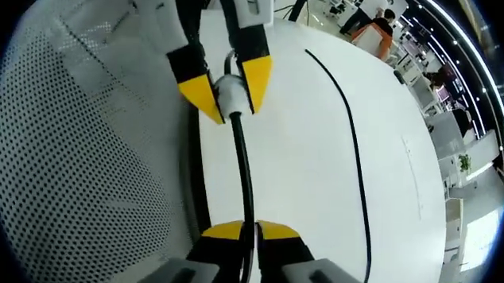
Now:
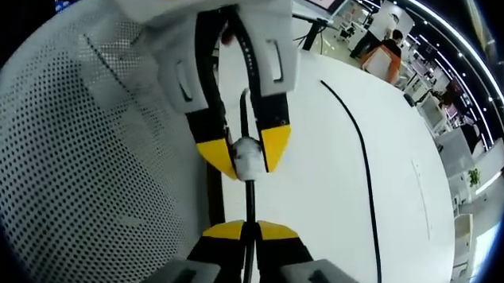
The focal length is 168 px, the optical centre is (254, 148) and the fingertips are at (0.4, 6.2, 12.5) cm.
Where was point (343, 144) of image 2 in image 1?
[329, 114]
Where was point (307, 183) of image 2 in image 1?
[291, 153]
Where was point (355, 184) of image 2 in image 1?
[343, 157]
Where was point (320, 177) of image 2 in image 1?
[305, 148]
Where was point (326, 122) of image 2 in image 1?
[311, 91]
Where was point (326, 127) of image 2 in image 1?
[311, 96]
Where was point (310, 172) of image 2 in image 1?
[294, 141]
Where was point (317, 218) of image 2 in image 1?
[303, 192]
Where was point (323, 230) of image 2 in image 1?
[309, 206]
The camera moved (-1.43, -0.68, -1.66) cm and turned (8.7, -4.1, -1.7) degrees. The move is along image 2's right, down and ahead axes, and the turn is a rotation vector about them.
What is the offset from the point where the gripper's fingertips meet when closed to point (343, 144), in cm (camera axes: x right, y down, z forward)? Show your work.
Match in image 1: (329, 114)
Lens distortion: small
Corrected for the turn = (329, 114) rotated by (-8.7, 4.1, 1.7) degrees = (343, 142)
Parallax in y = 142 - 144 = -2 px, too small to triangulate
Estimated depth: about 30.1 cm
Right of the camera: about 17.7 cm
Down from the camera: about -0.7 cm
Offset = (right, down, depth) - fingertips = (17.7, -0.7, 30.1) - (0.4, 6.2, 12.5) = (17.3, -6.9, 17.6) cm
Would the fingertips close on that exact spot? no
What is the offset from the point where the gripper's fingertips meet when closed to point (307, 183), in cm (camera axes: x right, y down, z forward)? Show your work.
Match in image 1: (291, 153)
Lens distortion: small
Corrected for the turn = (291, 153) rotated by (-8.7, 4.1, 1.7) degrees = (304, 181)
Parallax in x = 304 - 307 = -3 px, too small to triangulate
Estimated depth: about 24.0 cm
Right of the camera: about 8.0 cm
Down from the camera: about 5.3 cm
Offset = (right, down, depth) - fingertips = (8.0, 5.3, 24.0) - (0.4, 6.2, 12.5) = (7.6, -0.9, 11.5) cm
Would the fingertips close on that exact spot? no
